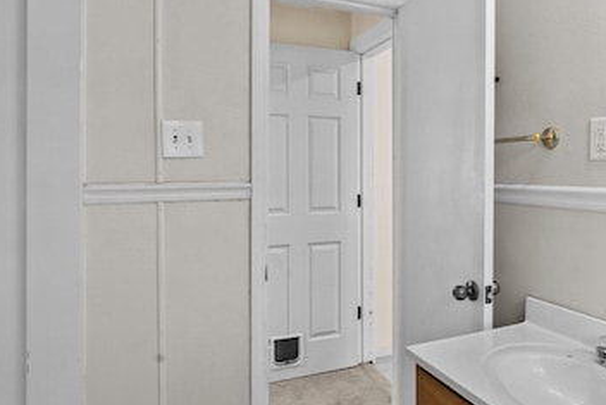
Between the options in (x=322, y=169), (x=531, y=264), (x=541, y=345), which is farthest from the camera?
(x=322, y=169)

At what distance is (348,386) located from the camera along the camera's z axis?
270cm

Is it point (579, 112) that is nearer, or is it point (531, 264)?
point (579, 112)

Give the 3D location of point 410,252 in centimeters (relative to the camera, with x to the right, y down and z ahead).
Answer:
(46, 20, 187)

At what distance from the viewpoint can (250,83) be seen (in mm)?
1732

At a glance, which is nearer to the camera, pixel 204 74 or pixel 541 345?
pixel 541 345

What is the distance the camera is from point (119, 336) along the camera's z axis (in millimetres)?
1689

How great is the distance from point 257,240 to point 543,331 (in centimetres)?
103

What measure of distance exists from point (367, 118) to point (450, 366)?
1.96m

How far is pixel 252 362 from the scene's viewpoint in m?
1.81

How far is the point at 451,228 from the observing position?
154 cm

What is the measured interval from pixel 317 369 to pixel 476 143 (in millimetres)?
1980

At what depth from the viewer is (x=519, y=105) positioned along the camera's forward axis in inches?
56.8

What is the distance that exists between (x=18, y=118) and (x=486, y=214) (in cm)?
145

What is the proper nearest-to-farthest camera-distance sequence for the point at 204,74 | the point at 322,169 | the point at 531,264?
the point at 531,264 → the point at 204,74 → the point at 322,169

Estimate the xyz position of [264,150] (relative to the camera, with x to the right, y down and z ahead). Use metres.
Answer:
(-0.13, -0.20, 1.76)

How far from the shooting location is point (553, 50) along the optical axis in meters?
1.28

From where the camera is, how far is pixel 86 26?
5.20 feet

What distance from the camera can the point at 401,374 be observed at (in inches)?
76.3

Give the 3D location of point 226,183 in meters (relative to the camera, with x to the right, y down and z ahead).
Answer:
(-0.25, -0.08, 1.73)

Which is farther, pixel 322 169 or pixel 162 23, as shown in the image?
pixel 322 169

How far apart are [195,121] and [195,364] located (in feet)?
2.79

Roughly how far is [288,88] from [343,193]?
0.71 m
